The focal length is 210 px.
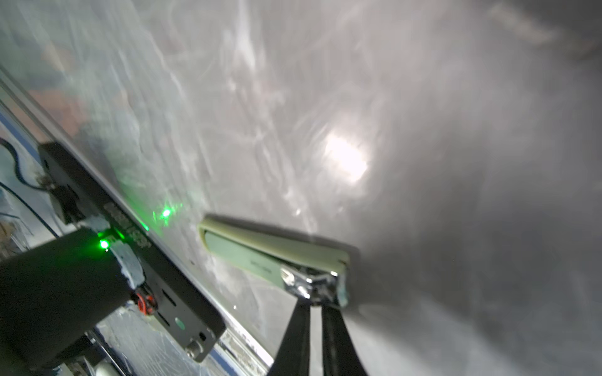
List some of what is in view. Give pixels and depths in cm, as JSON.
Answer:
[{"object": "pale green nail clipper", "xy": [261, 253], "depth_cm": 8.9}]

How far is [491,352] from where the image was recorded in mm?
68

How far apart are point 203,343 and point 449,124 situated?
18.4 centimetres

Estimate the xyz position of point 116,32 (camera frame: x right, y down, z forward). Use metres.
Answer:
(-0.081, -0.061, 0.090)

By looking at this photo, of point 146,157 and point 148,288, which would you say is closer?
point 146,157

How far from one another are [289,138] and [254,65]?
24 millimetres

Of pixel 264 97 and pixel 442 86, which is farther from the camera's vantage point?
pixel 264 97

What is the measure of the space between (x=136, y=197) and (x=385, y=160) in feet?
0.488

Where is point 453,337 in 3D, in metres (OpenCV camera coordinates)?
(0.050, 0.048, 0.072)

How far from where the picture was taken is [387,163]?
0.061 meters

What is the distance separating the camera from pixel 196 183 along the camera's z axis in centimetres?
10.2

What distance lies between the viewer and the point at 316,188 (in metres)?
0.074

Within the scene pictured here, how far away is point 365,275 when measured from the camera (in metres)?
0.078

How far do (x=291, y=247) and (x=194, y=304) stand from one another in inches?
3.94

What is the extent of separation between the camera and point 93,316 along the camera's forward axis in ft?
0.464

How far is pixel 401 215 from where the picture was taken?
65 millimetres

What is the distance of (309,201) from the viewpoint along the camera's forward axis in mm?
77

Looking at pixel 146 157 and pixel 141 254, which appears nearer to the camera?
pixel 146 157
